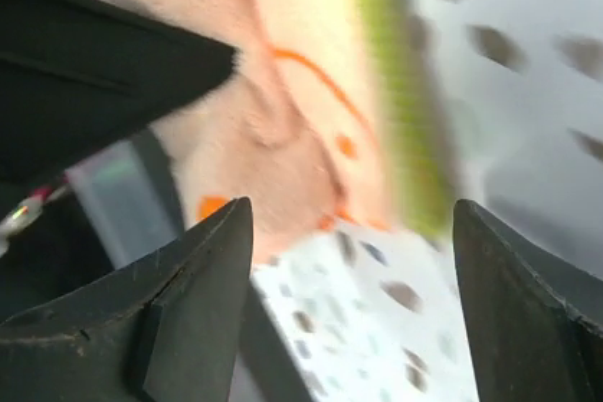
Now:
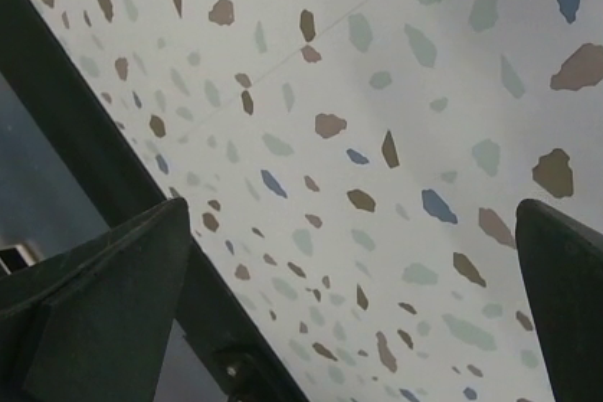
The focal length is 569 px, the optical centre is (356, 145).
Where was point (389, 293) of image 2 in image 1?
out of view
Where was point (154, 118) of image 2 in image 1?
[301, 315]
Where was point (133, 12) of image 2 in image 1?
hidden
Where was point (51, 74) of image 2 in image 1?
hidden
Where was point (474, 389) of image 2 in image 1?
out of view
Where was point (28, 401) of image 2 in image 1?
on the gripper
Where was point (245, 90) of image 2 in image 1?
[415, 368]
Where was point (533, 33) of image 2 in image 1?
out of view
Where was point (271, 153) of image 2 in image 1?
out of view
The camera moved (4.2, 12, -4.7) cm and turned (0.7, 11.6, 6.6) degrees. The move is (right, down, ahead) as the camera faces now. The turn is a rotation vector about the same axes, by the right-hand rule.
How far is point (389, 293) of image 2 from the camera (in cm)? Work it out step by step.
Match in image 1: out of view, so can't triangulate
Depth ≈ 28.9 cm
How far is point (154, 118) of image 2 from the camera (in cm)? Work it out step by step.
Match in image 1: (301, 315)
Lens distortion: small
Corrected for the turn = (301, 315) rotated by (-0.7, -11.6, -6.6) degrees = (202, 341)
Disparity in y = 341 - 118 = 223 px
Pixels from centre = 341 - 145 = 196 px
Depth = (focal length · move down - pixels from centre · move ahead) / disparity = (569 · 12 - 196 · (-4.7)) / 223 = (6828 - (-921.2)) / 223 = 7749.2 / 223 = 34.7 cm
